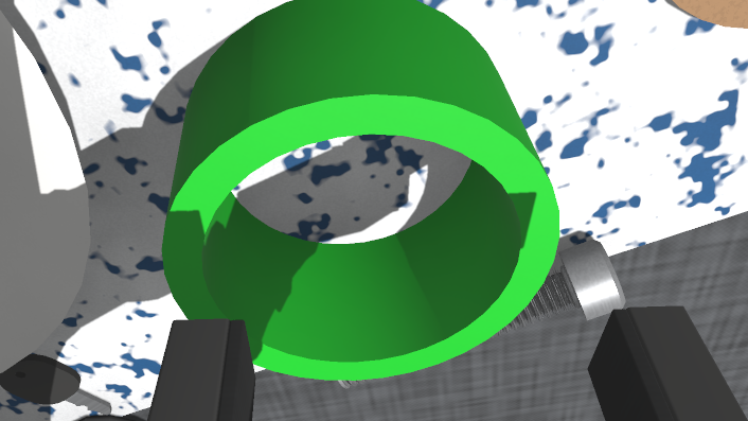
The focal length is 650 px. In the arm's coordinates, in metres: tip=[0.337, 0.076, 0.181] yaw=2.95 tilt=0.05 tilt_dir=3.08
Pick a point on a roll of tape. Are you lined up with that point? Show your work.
Roll of tape: pixel (373, 283)
Spot straight below the gripper: (373, 87)
Gap right in the image ~ -0.001 m
Gap up in the image ~ -0.057 m
Image right, in the arm's axes = (cos(yaw), sin(yaw)) = (cos(2.95), sin(2.95)) = (-0.982, 0.190)
Image up, in the arm's axes = (-sin(yaw), cos(yaw)) = (-0.190, -0.982)
Move = gap right * image right + gap up * image up = -0.001 * (-0.982, 0.190) + (-0.057) * (-0.190, -0.982) = (0.012, 0.056) m
Target = tip + move = (0.337, 0.076) + (0.012, 0.056) = (0.349, 0.132) m
Distance to move = sqrt(0.012**2 + 0.056**2) = 0.057 m
Lined up (within 0.02 m)? 0.057 >= 0.02, so no
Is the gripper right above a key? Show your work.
Key: pixel (49, 384)
Spot straight below the gripper: (373, 87)
Gap right in the image ~ -0.126 m
Gap up in the image ~ -0.121 m
Image right, in the arm's axes = (cos(yaw), sin(yaw)) = (cos(2.95), sin(2.95)) = (-0.982, 0.190)
Image up, in the arm's axes = (-sin(yaw), cos(yaw)) = (-0.190, -0.982)
Move = gap right * image right + gap up * image up = -0.126 * (-0.982, 0.190) + (-0.121) * (-0.190, -0.982) = (0.147, 0.095) m
Target = tip + move = (0.337, 0.076) + (0.147, 0.095) = (0.484, 0.171) m
Distance to move = sqrt(0.147**2 + 0.095**2) = 0.175 m
Lined up (within 0.02 m)? 0.175 >= 0.02, so no
